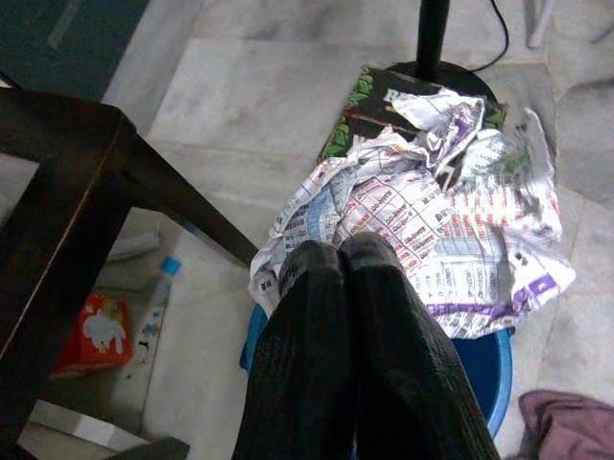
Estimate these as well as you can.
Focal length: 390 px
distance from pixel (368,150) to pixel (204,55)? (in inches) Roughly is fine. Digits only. 35
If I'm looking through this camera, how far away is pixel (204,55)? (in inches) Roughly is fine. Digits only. 35
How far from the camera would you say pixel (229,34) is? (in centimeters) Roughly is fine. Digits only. 90
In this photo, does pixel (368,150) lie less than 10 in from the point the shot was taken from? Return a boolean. true
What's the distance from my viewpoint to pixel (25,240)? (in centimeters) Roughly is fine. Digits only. 30
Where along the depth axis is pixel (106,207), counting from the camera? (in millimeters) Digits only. 330
